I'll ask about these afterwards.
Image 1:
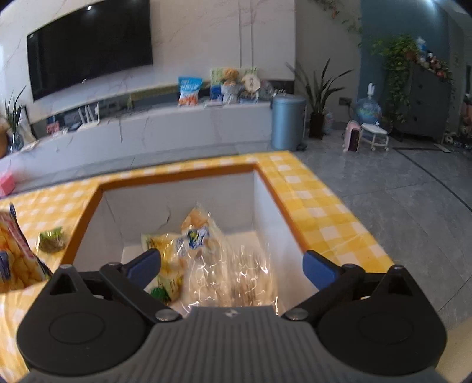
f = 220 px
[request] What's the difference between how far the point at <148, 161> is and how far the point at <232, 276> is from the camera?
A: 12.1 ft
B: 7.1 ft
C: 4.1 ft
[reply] C: 4.1 ft
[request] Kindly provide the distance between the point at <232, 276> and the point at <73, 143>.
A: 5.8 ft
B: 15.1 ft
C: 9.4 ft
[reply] A: 5.8 ft
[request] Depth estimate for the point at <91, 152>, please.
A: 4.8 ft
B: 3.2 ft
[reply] A: 4.8 ft
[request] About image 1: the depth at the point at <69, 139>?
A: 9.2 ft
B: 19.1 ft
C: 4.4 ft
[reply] C: 4.4 ft
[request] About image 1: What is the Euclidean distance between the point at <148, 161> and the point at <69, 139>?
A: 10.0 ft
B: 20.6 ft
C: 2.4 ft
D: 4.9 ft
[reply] C: 2.4 ft
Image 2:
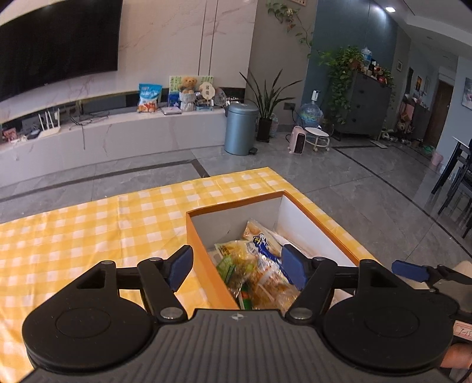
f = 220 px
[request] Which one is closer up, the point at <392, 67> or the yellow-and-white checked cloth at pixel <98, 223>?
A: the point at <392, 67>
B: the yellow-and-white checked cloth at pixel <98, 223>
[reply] B: the yellow-and-white checked cloth at pixel <98, 223>
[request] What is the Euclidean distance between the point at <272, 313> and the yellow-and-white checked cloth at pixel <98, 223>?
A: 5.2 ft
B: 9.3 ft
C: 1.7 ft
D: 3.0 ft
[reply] C: 1.7 ft
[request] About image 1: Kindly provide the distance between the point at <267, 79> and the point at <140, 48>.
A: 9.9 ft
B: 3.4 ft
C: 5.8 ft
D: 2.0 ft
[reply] B: 3.4 ft
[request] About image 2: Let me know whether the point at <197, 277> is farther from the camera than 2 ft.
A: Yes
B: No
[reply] B: No
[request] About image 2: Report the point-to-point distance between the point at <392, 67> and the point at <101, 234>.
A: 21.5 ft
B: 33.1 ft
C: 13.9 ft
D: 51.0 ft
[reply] C: 13.9 ft
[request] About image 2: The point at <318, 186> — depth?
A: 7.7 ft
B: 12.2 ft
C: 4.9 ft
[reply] C: 4.9 ft
